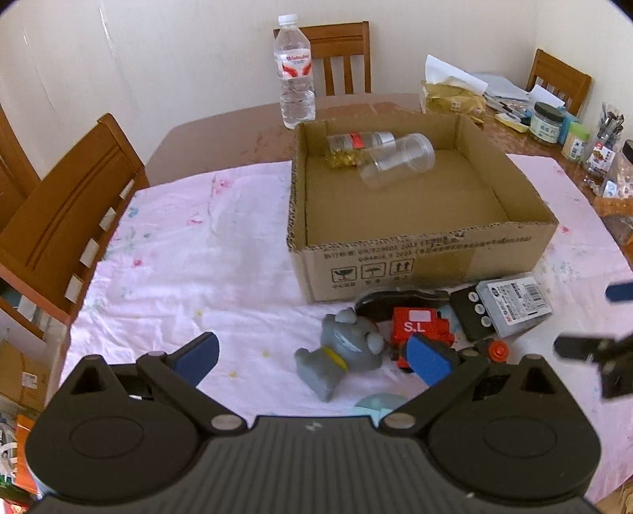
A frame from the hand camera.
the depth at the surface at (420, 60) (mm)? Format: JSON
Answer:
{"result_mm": 1024}
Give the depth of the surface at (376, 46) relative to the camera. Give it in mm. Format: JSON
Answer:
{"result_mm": 985}
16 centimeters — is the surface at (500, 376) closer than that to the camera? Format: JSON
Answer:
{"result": true}
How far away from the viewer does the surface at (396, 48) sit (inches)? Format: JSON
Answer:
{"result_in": 38.9}
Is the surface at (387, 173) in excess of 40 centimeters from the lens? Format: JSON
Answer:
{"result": false}
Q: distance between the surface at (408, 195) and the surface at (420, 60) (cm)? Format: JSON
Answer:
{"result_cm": 114.5}
